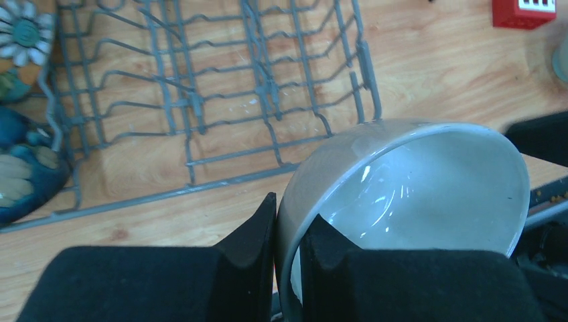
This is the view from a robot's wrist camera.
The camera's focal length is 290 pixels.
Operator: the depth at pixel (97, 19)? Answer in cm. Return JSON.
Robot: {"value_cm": 29.7}
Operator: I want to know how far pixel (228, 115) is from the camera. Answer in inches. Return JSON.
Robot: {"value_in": 12.6}
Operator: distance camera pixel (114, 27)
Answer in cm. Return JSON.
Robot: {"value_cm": 30.0}
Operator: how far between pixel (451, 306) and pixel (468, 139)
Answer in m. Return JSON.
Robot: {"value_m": 0.108}
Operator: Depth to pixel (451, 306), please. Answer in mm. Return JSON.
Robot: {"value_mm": 30}
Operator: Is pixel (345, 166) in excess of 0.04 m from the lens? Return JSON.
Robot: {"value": true}
